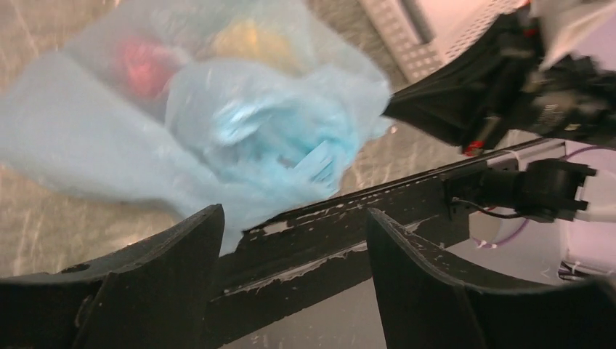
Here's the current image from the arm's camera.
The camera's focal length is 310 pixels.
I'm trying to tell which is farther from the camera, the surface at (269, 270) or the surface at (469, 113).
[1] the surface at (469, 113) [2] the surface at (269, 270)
[2] the surface at (269, 270)
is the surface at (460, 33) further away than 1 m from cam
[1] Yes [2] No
[2] No
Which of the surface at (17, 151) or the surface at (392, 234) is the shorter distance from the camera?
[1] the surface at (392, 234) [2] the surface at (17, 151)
[1] the surface at (392, 234)
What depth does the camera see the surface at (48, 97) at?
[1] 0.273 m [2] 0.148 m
[1] 0.273 m
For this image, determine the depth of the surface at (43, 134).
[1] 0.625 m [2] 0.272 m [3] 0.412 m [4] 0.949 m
[2] 0.272 m
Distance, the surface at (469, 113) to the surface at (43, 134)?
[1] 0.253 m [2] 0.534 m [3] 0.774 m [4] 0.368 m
[4] 0.368 m
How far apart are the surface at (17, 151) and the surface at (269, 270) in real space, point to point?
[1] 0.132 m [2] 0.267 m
[2] 0.267 m
